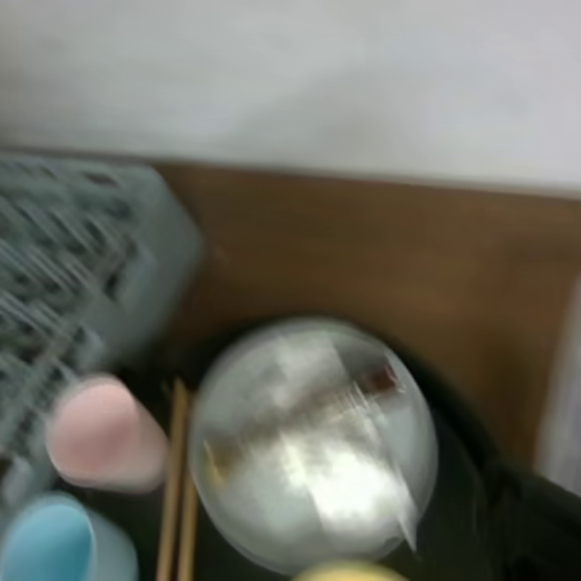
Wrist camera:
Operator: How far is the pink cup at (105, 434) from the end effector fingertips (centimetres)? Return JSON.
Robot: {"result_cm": 33.0}
